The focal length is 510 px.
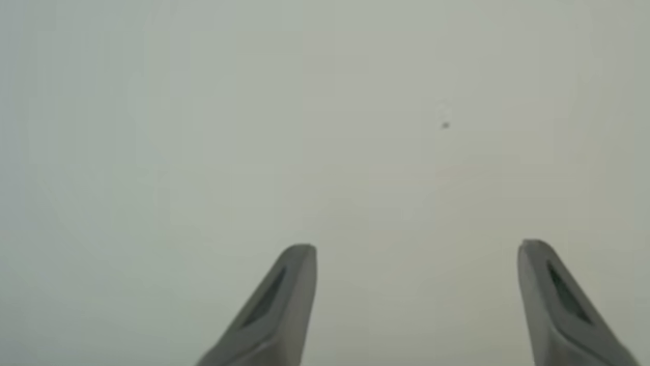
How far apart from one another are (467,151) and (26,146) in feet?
1.215

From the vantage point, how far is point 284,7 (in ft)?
1.398

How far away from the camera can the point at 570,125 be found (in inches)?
18.06

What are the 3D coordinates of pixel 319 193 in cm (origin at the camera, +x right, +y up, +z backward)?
(-0.3, -1.0, -48.3)

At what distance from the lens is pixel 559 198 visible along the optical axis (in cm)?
48.4

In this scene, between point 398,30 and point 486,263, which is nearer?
point 398,30

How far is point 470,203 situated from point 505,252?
0.233 feet

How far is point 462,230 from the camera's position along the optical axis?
497 mm

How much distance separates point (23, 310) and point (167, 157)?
20.7 cm

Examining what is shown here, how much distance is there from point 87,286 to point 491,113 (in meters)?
0.405

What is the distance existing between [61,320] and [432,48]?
0.426 meters

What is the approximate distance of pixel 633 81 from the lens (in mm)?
441

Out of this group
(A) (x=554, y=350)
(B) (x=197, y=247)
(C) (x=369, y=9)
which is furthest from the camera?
(B) (x=197, y=247)

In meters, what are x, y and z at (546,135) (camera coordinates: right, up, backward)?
(0.212, 0.047, -0.462)

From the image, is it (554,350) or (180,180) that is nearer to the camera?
(554,350)

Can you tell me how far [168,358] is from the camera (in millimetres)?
546

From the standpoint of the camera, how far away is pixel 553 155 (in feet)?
1.537

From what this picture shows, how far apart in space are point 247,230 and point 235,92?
12.7cm

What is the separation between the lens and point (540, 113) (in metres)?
0.455

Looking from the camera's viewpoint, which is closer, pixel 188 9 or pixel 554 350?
pixel 554 350

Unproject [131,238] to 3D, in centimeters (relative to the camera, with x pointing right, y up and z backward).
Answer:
(-16.9, -5.1, -49.9)

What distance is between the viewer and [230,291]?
1.703 feet

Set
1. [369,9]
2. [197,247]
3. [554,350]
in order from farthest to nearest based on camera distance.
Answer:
[197,247] > [369,9] > [554,350]
